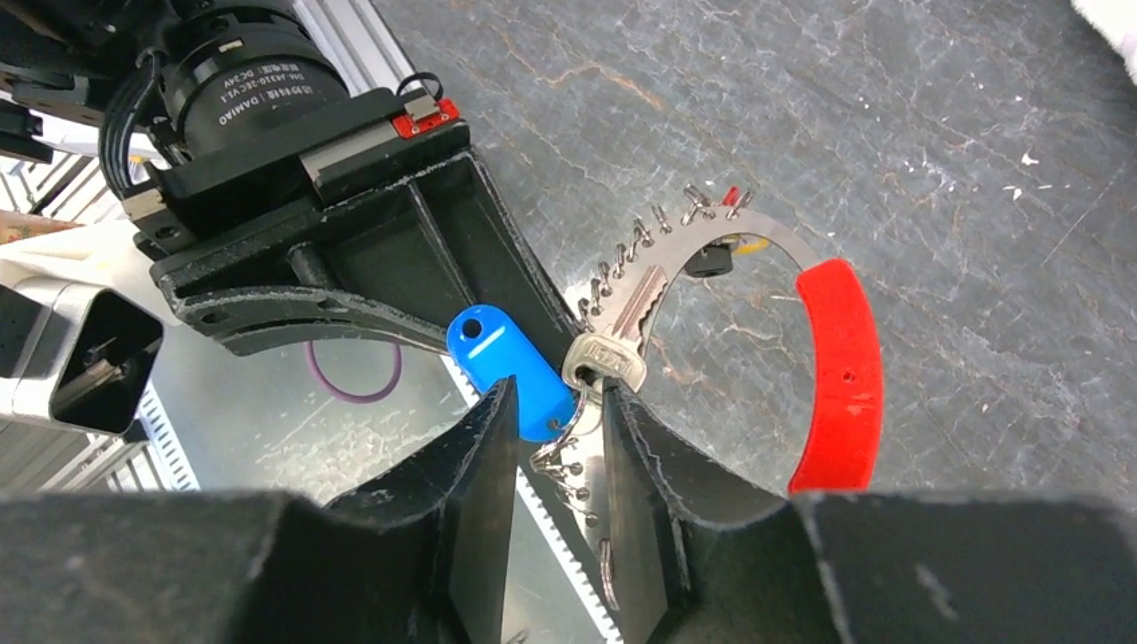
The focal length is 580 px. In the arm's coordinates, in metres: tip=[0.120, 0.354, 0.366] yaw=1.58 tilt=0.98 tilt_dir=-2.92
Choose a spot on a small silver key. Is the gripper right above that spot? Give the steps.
Small silver key: pixel (610, 356)
Going straight down, the gripper lands at: (693, 367)
Error right in the image ≈ 0.005 m (measured parallel to the ground, though from here the point appears left of the landing spot)
Error up in the image ≈ 0.009 m
Image right, in the arm's axes = (cos(yaw), sin(yaw)) = (cos(1.58), sin(1.58)) = (-0.009, 1.000)
Image up, in the arm's axes = (-sin(yaw), cos(yaw)) = (-1.000, -0.009)
Move = error right × image right + error up × image up = 0.005 × (-0.009, 1.000) + 0.009 × (-1.000, -0.009) = (-0.009, 0.005) m
New position = tip + move = (0.120, 0.354) + (-0.009, 0.005) = (0.111, 0.359) m
Distance to move = √((-0.009)² + 0.005²) = 0.010 m
Lined up (within 0.02 m)? 0.010 < 0.02, so yes
